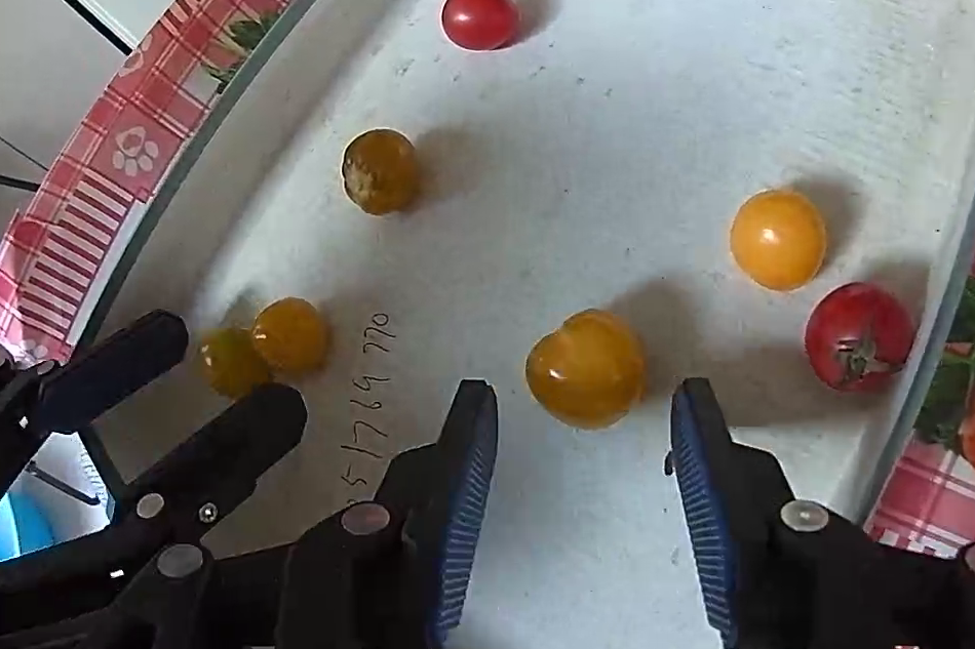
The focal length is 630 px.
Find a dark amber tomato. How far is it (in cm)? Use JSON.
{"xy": [382, 169], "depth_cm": 16.4}
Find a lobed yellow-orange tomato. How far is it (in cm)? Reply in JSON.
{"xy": [585, 369], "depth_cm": 12.2}
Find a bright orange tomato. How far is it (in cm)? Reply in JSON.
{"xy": [779, 239], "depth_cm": 12.8}
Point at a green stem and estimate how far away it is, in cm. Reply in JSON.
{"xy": [858, 363], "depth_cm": 11.3}
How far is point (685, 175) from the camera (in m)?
0.159
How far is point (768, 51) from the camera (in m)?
0.168
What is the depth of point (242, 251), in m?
0.192
